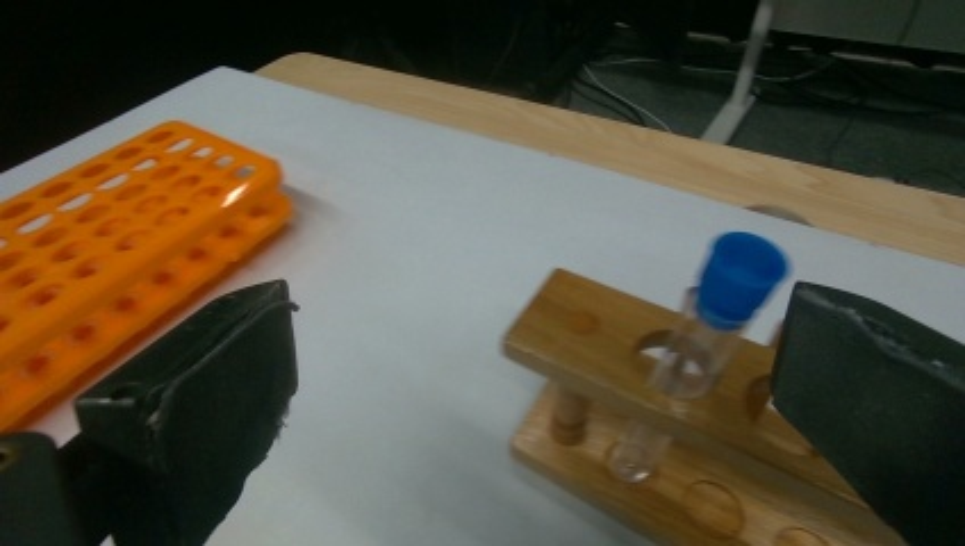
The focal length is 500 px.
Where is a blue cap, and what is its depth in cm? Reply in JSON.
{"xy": [745, 267], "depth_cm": 10.5}
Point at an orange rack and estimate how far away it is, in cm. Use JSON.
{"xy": [126, 233], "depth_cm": 26.0}
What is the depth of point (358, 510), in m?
0.198
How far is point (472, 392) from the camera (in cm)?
23.1
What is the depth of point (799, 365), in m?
0.081
